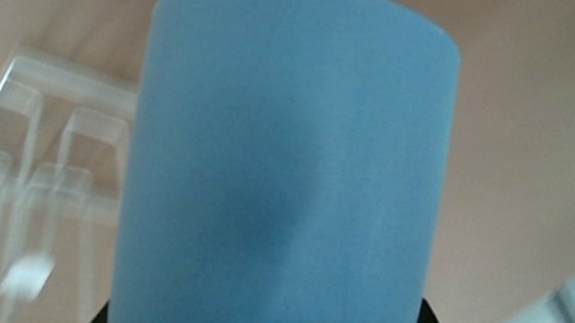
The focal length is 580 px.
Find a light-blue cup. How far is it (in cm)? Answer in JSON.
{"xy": [278, 228], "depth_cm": 9.8}
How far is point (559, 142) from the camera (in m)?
0.59
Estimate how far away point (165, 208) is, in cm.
10.4
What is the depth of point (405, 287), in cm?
11.2
